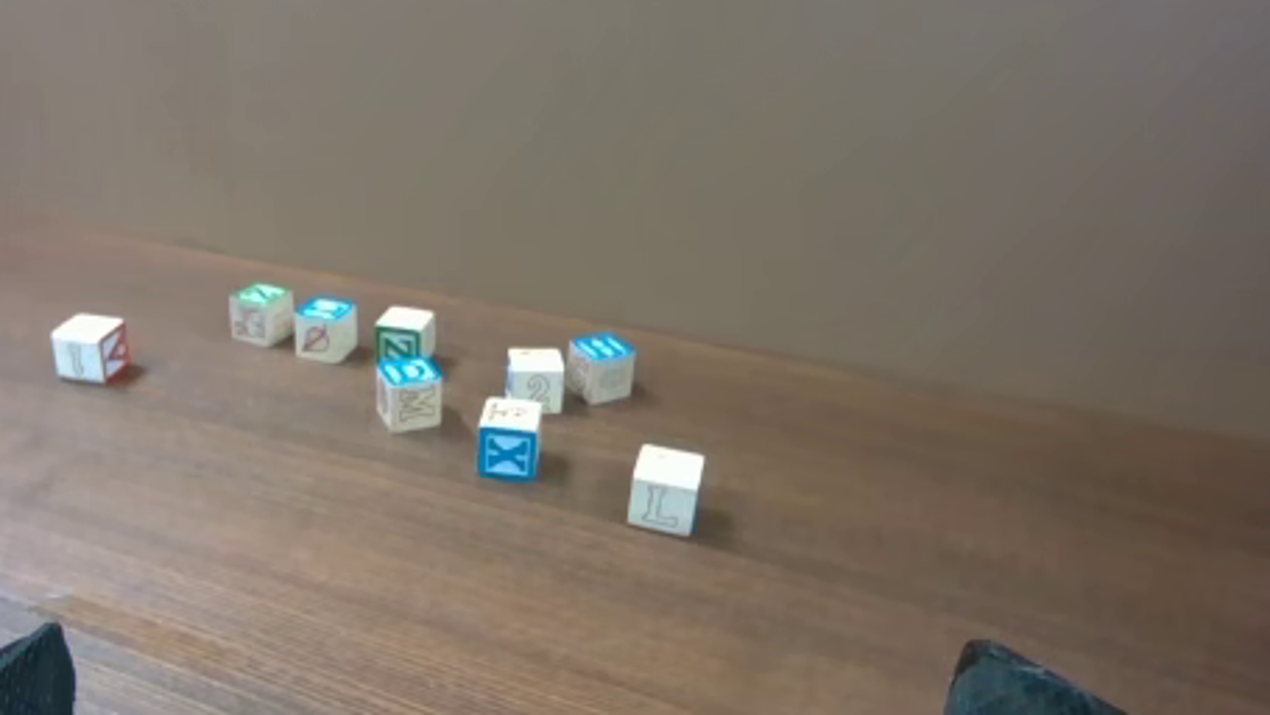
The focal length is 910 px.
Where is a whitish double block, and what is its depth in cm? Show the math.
Position in the image: (411, 381)
Edges: (410, 358), (410, 428)
Apparent size = 428 - 358 = 70 px
Physical size ≈ 3.8 cm
Distance from the camera = focal length * physical size / apparent size = 910 * 3.8 / 70 = 49.4 cm
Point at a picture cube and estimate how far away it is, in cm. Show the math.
Position in the image: (665, 478)
Edges: (658, 529), (671, 452)
Apparent size = sqrt((671 - 658)^2 + (529 - 452)^2) = 78 px
Physical size ≈ 3.7 cm
Distance from the camera = focal length * physical size / apparent size = 910 * 3.7 / 78 = 43.2 cm
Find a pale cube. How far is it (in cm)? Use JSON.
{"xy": [534, 364], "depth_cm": 52.3}
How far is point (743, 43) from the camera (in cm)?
54.9
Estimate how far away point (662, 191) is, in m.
0.603
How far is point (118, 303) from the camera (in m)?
0.642
